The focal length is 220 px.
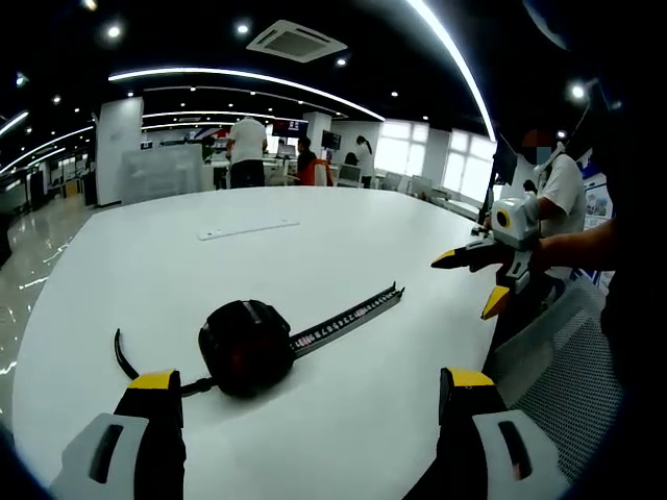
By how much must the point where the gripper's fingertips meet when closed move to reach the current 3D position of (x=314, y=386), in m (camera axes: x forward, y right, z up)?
(0.087, -0.013, -0.070)

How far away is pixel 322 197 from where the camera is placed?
1001mm

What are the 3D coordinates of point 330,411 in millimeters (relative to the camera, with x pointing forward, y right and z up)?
(179, 8, -144)

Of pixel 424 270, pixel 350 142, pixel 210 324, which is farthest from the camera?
pixel 350 142

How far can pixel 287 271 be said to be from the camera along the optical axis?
392 mm

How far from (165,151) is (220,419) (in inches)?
46.52

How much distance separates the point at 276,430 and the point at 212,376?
0.081 m

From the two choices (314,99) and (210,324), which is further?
(314,99)

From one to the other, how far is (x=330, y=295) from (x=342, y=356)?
121 millimetres

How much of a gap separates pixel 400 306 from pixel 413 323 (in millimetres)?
41

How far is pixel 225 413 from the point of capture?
0.158 m

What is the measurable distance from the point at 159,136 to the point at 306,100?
4.357 m

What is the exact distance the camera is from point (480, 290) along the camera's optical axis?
42.7 cm

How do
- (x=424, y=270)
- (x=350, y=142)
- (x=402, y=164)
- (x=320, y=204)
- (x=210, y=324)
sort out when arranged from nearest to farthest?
(x=210, y=324), (x=424, y=270), (x=320, y=204), (x=402, y=164), (x=350, y=142)

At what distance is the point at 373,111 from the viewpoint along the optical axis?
489.1 cm

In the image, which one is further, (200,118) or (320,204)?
(200,118)

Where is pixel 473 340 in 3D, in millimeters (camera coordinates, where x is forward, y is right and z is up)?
(279, 243, -124)

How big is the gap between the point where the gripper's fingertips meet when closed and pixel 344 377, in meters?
0.123

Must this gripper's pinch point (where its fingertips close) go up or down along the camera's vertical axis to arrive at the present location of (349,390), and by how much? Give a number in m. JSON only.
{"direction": "down", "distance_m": 0.075}

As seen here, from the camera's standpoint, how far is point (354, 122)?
6.028 m

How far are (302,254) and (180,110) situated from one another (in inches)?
274.78

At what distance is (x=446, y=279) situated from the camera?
44.6 centimetres

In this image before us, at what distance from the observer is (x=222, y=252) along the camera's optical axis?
419 mm

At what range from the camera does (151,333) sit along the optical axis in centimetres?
21.1

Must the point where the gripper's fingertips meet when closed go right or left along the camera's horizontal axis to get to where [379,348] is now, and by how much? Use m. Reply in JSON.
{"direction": "right", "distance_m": 0.069}

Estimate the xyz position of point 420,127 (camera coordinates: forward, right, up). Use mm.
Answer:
(4613, 2577, 3583)

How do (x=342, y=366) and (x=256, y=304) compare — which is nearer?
(x=256, y=304)
